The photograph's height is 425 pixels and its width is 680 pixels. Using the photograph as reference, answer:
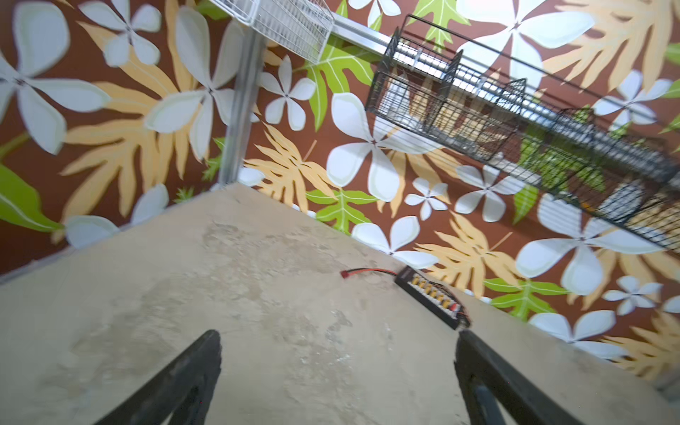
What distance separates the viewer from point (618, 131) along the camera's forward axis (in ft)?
1.46

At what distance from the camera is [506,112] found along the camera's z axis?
46.6 cm

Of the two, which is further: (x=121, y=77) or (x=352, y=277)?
(x=352, y=277)

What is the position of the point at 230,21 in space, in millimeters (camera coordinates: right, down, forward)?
(-205, -335, 452)

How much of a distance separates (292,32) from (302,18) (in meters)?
0.03

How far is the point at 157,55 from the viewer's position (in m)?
0.35

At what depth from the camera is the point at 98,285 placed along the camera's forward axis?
0.911ft

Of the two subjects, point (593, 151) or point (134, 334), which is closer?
point (134, 334)

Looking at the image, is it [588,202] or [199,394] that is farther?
[588,202]

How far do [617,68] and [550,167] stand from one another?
177 millimetres

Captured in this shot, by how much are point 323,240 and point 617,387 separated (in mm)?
680

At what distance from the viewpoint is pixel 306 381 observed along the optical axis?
0.907ft

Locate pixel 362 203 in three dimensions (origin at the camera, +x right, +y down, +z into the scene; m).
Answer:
(0.063, -0.015, 0.611)

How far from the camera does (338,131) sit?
1.851 feet

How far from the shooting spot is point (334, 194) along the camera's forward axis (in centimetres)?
61.8

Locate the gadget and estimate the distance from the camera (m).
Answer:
(430, 299), 0.475 m

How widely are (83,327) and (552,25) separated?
778 mm

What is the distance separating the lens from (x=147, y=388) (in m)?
0.07
